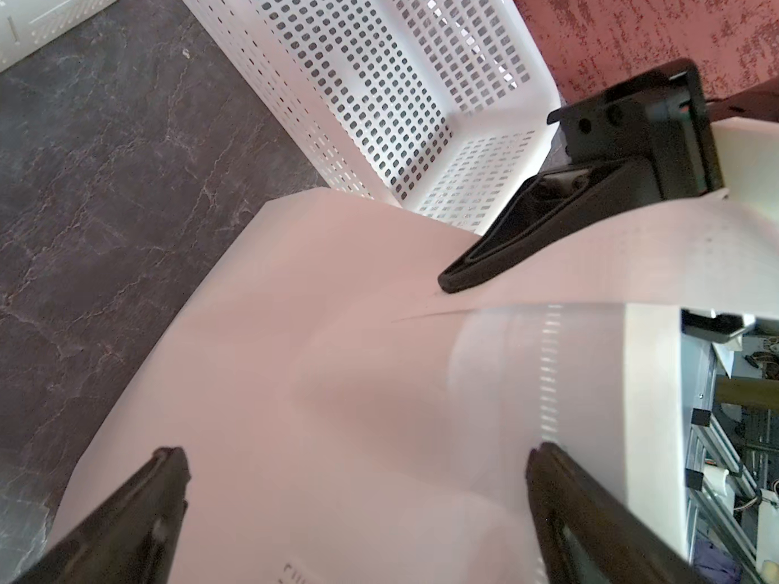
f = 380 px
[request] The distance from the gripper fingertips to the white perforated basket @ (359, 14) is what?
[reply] Roughly 40.9 cm.
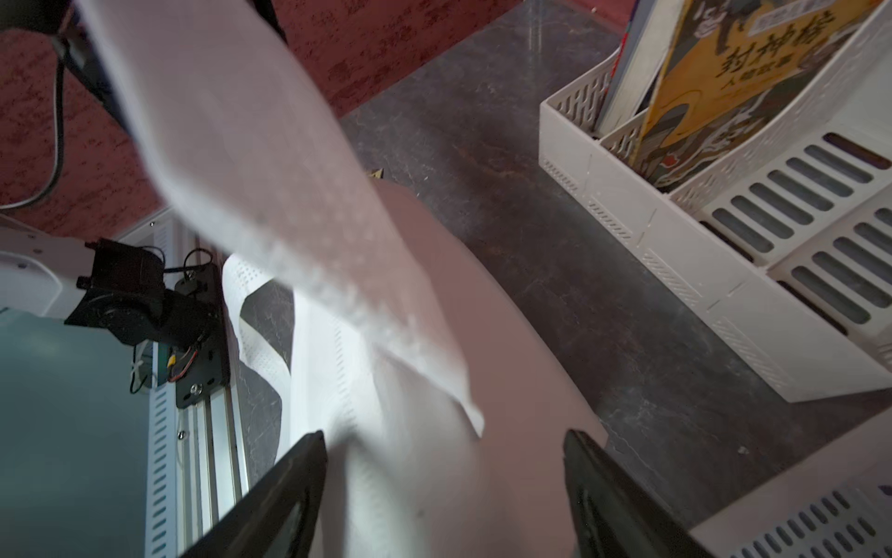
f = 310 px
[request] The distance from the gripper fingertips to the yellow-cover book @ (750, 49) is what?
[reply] Roughly 33.0 cm.
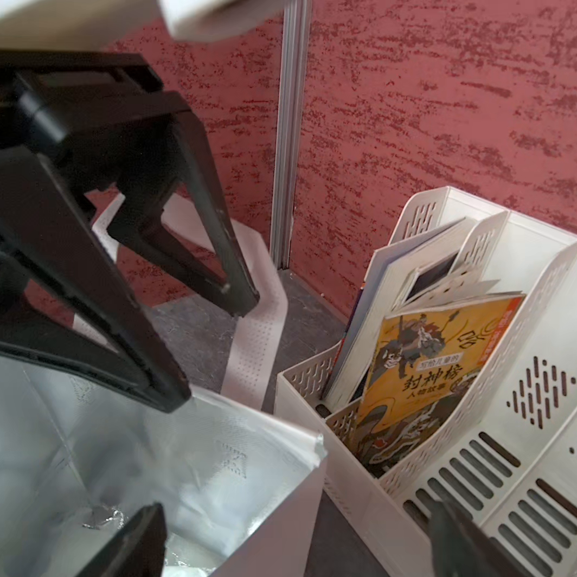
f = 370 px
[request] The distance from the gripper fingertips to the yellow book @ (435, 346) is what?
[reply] Roughly 28.9 cm.
